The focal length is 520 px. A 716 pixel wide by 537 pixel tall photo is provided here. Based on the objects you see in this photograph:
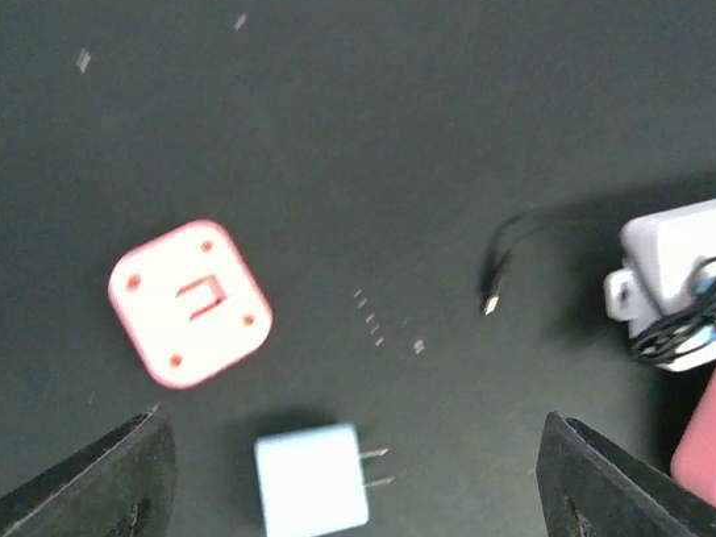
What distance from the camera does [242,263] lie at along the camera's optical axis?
0.24 metres

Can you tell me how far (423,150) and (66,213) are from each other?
187 millimetres

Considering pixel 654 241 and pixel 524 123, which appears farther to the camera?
pixel 524 123

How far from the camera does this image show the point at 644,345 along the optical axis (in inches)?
10.11

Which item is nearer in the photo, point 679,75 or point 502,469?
point 502,469

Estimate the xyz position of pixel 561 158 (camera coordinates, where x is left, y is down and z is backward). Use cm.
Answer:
(-12.2, -6.6, -30.9)

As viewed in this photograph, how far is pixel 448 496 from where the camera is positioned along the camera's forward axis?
0.821ft

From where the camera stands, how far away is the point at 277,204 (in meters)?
0.27

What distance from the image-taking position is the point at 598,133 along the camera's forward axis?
0.32 metres

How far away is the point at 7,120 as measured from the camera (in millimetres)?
251

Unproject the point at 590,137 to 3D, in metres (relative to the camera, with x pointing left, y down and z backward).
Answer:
(-0.143, -0.081, -0.317)

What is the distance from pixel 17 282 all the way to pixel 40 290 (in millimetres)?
11

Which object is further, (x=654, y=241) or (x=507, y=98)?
(x=507, y=98)

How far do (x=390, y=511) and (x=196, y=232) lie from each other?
16.0 centimetres

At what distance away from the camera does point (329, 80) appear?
291mm

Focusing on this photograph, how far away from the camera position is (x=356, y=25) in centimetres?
30.3

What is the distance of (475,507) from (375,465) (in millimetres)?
54

